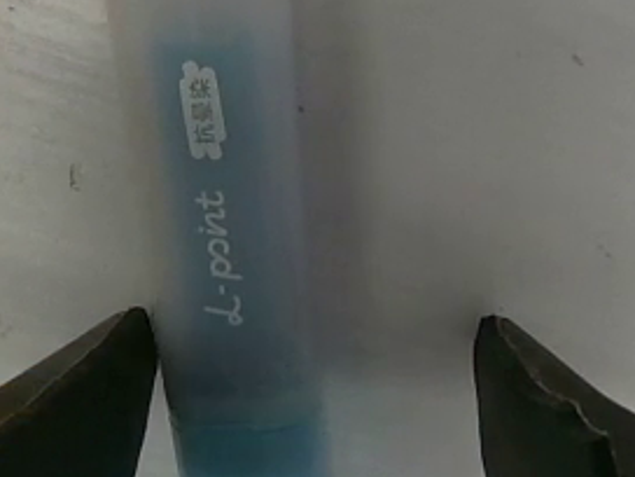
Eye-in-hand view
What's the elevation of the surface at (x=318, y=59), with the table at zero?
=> approximately 0.000m
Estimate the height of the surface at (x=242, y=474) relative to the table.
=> approximately 0.016m
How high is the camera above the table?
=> approximately 0.125m
